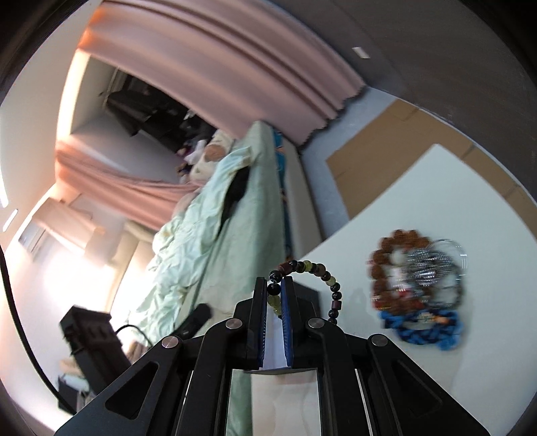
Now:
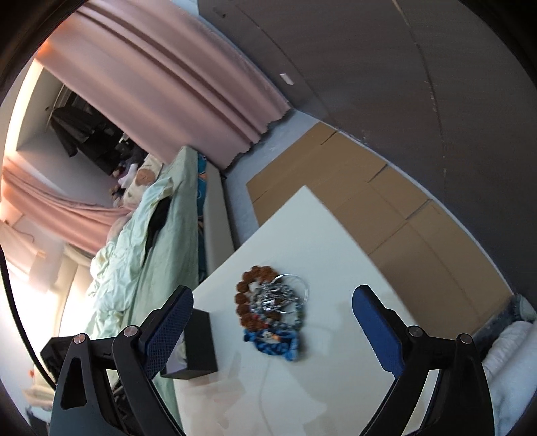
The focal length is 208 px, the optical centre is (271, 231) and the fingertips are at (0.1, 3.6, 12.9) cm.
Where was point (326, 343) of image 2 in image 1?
[493, 324]
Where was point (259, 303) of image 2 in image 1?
[410, 277]
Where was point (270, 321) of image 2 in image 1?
[428, 299]
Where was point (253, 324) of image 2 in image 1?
[398, 305]
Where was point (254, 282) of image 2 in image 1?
[395, 251]
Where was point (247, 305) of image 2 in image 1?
[384, 281]
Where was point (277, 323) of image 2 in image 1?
[433, 302]
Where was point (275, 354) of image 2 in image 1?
[425, 343]
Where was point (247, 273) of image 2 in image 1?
[387, 239]
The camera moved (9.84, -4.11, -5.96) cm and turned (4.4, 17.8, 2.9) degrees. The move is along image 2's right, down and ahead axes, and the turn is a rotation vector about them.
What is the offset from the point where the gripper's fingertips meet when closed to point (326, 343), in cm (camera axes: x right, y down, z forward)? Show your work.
Match in image 1: (493, 324)
Lens distortion: too large to triangulate
Depth by eye ≈ 19.6 cm
Right of the camera ≈ 5.9 cm
Down from the camera ≈ 12.2 cm
From the fingertips = (right, down, depth) - fingertips = (5.9, 12.2, 19.6) - (0.1, 3.6, 12.9) = (5.8, 8.6, 6.7) cm
Is that point where the fingertips would close? no
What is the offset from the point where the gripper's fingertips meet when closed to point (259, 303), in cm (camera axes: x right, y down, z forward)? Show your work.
Match in image 1: (410, 277)
Lens distortion: too large to triangulate
Depth by eye ≈ 24.8 cm
Right of the camera ≈ -1.4 cm
Down from the camera ≈ 9.1 cm
From the fingertips = (right, down, depth) - fingertips = (-1.4, 9.1, 24.8) - (0.1, 3.6, 12.9) = (-1.5, 5.5, 11.9) cm
Is that point where the fingertips would close? no
